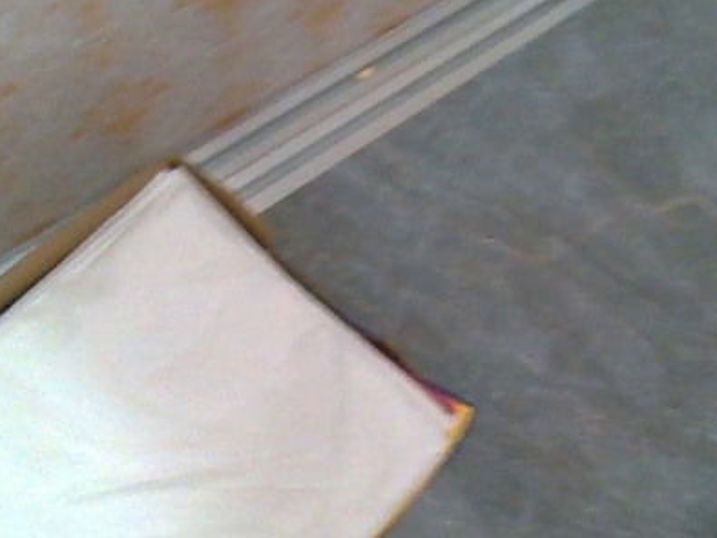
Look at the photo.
Question: What depth would a depth sensor at the camera report for pixel [654, 391]?
Answer: Roughly 43.7 centimeters.

Question: Has pixel [276, 310] got more than 16 centimeters of space between it and the camera? Return a boolean.
Answer: True

Question: What's the z-distance of pixel [307, 152] from the camera?
Answer: Roughly 45.7 centimeters.

Question: I need to know: is pixel [466, 225] nearer the camera than pixel [298, 440] is? Return a boolean.
Answer: False

